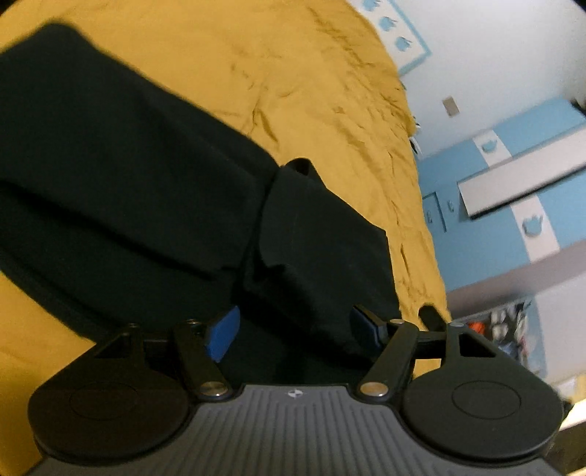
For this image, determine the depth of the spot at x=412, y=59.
~54 in.
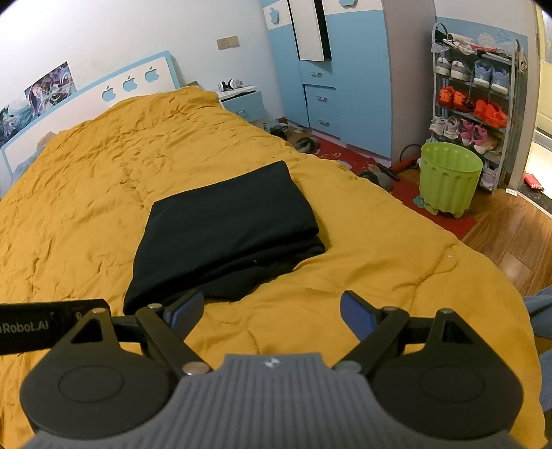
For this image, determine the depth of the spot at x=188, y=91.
~52 in.
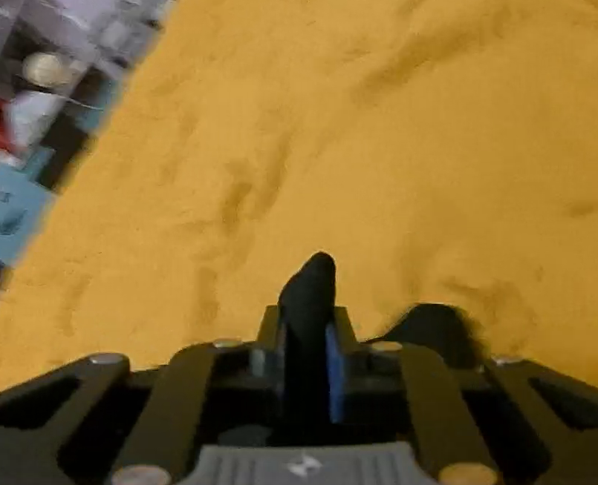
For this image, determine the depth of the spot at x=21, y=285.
~37 in.
